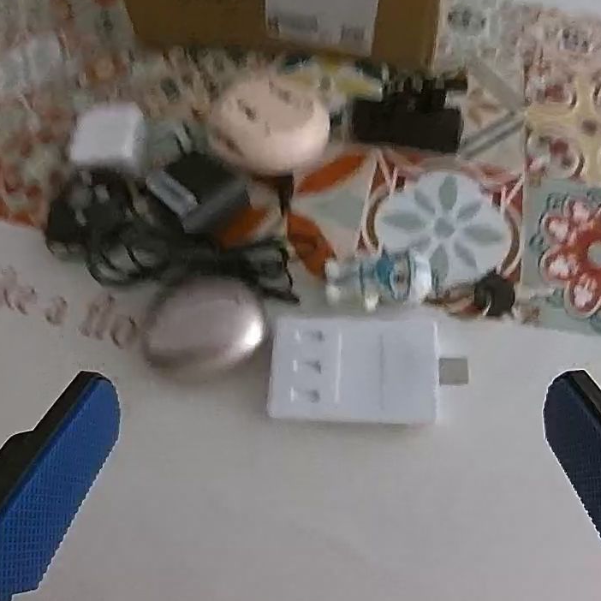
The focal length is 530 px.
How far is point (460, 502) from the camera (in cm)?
21.0
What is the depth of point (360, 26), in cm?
33.0
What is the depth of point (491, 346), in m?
0.250
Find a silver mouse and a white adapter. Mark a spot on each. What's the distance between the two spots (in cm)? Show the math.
Silver mouse: pixel (202, 326), depth ≈ 23.4 cm
White adapter: pixel (335, 369), depth ≈ 23.3 cm
Difference in the image plane ≈ 6.4 cm
Depth difference = 23.4 - 23.3 = 0.1 cm
Distance = √(difference in the image plane² + depth difference²) = √(6.4² + 0.1²) = 6.4 cm
